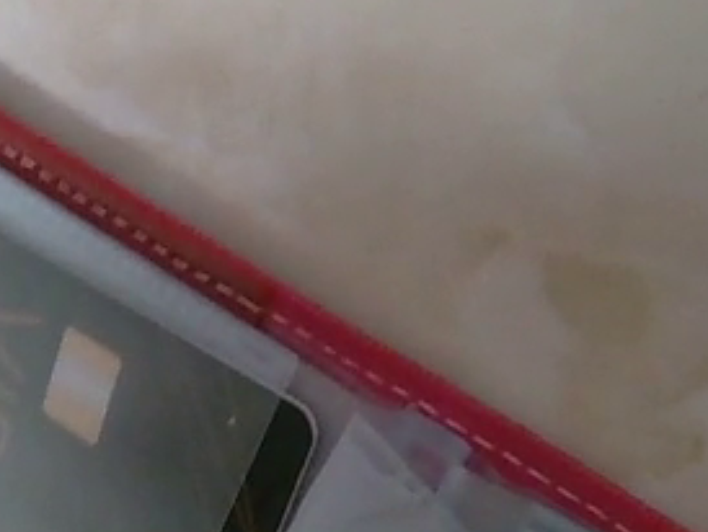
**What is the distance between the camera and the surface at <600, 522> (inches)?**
Roughly 3.6 inches.

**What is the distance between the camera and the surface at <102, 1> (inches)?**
Roughly 4.5 inches.

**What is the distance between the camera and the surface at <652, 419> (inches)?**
Roughly 3.6 inches.

